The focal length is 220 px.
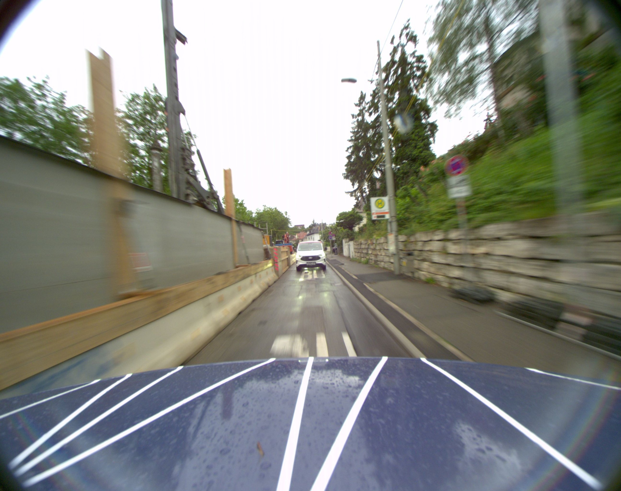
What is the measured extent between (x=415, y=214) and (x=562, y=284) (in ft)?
23.7

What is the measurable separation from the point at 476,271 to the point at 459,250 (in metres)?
0.82

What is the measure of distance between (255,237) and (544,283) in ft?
28.3

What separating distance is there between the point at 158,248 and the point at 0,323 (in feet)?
6.27

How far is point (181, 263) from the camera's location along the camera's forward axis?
4117 mm

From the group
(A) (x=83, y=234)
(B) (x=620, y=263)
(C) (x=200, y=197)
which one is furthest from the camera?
(C) (x=200, y=197)

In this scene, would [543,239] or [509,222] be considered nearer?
[543,239]

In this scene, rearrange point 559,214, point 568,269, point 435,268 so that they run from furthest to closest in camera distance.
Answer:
point 435,268 → point 559,214 → point 568,269

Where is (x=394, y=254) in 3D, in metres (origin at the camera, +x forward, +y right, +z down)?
(8.69, 3.29, 0.26)

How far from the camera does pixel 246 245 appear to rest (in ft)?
26.6

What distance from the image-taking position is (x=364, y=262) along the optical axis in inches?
629

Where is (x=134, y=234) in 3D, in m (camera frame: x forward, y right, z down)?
(3.07, -2.50, -0.19)

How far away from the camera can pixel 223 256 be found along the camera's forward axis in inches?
236

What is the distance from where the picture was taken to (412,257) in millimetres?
7441

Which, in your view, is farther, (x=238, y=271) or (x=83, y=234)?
(x=238, y=271)

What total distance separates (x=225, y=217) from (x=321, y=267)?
10397 millimetres

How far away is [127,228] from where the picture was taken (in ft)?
9.73

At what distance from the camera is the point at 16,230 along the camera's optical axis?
1865 mm

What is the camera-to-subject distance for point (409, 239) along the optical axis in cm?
879

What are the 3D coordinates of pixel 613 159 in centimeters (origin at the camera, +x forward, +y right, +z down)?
(413, 571, -167)

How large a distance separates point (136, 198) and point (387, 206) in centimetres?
815

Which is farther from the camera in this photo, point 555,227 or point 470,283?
point 470,283

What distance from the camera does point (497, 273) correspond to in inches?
177
